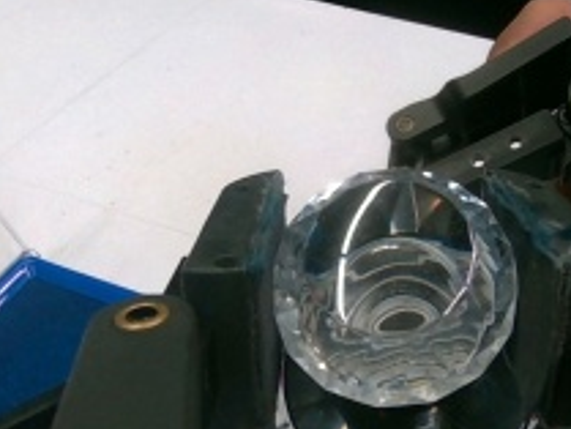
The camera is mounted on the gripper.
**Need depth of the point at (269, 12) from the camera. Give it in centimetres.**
46.9 centimetres

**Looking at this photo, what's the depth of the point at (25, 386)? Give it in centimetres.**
21.1 centimetres

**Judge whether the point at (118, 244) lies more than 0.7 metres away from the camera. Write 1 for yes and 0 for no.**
0

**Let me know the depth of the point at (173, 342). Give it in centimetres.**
7.3 centimetres

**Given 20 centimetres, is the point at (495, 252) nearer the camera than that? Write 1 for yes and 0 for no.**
1

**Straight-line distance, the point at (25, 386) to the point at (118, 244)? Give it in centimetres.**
8.6 centimetres

